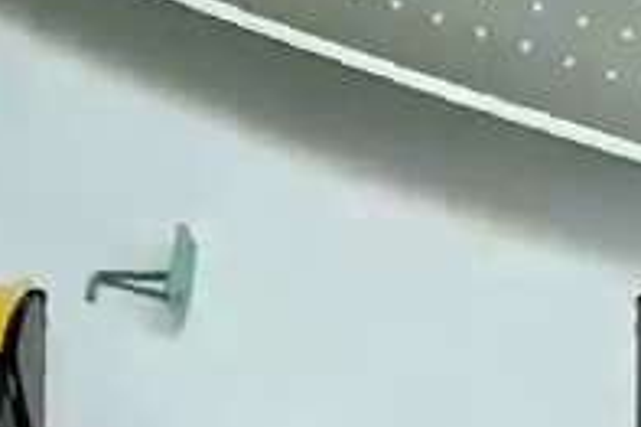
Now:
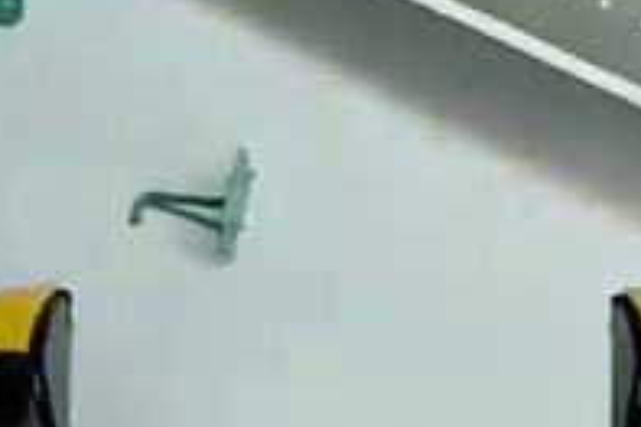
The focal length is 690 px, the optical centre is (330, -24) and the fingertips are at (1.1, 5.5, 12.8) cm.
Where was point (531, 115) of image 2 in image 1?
[459, 160]
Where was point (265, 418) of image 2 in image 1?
out of view
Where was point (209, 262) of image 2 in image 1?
[162, 332]
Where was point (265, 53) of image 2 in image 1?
[200, 127]
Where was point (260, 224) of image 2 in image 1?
[208, 294]
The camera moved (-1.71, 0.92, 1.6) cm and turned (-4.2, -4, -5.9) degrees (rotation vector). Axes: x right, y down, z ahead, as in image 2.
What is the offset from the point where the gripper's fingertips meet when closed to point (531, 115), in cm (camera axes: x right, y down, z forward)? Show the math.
Match in image 1: (459, 160)
Lens distortion: too large to triangulate
Depth ≈ 34.0 cm
Right of the camera ≈ 10.4 cm
Down from the camera ≈ 7.2 cm
From the fingertips = (right, down, depth) − fingertips = (10.4, 7.2, 34.0) − (1.1, 5.5, 12.8) = (9.3, 1.7, 21.2) cm
Between the fingers? no
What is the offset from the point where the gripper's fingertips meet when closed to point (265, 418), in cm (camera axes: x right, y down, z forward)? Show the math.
Match in image 1: out of view, so can't triangulate
Depth ≈ 18.9 cm
Right of the camera ≈ -2.1 cm
Down from the camera ≈ 14.3 cm
From the fingertips = (right, down, depth) − fingertips = (-2.1, 14.3, 18.9) − (1.1, 5.5, 12.8) = (-3.2, 8.8, 6.1) cm
Between the fingers? no
